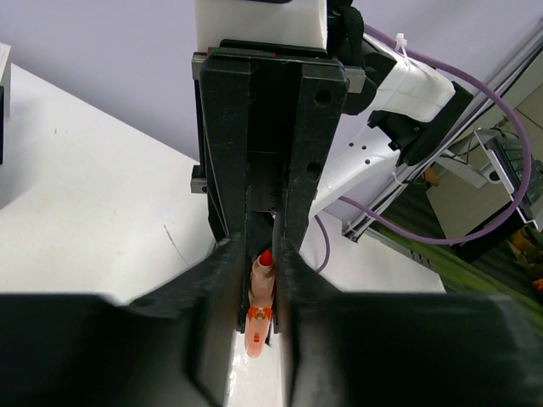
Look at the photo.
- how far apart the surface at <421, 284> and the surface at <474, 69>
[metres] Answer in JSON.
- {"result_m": 0.505}
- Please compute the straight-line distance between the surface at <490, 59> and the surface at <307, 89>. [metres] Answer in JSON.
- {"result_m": 0.599}
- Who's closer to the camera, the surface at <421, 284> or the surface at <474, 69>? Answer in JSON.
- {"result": "surface at <474, 69>"}
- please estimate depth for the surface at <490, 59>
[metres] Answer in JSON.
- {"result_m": 0.567}
